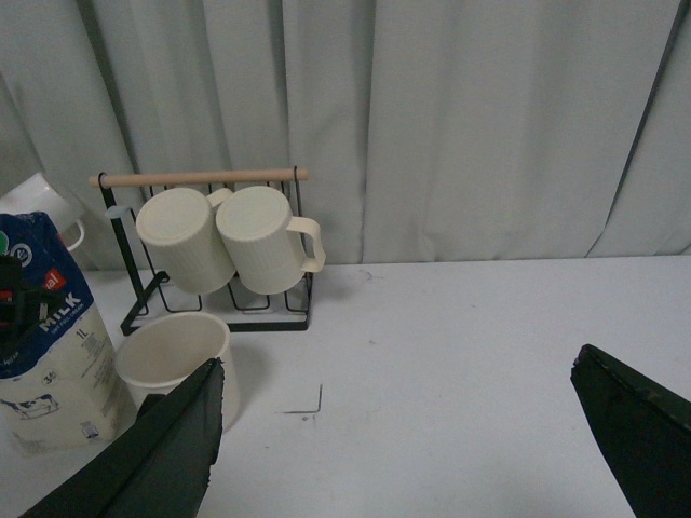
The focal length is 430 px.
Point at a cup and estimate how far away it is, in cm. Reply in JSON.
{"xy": [257, 226], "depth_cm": 41.4}
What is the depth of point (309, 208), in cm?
56.6
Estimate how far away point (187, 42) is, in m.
0.458
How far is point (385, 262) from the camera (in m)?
0.630
